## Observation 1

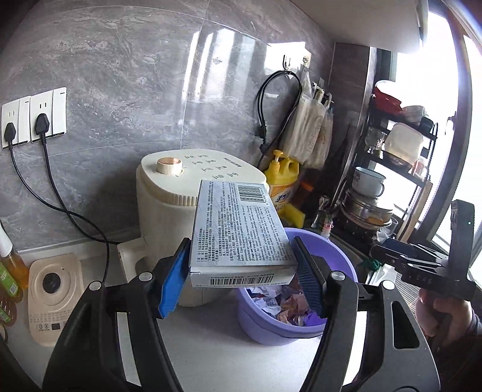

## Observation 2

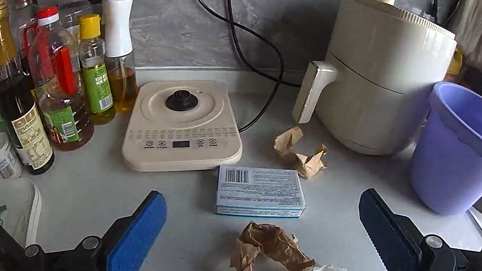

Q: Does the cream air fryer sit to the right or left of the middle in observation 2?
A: right
